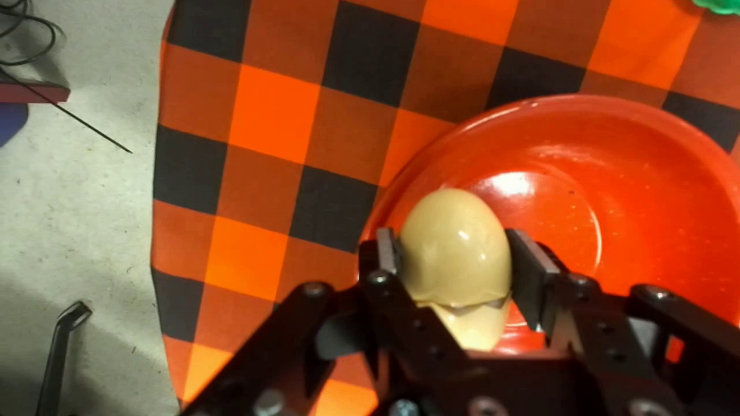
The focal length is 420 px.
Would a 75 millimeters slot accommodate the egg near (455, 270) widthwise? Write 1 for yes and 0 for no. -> 1
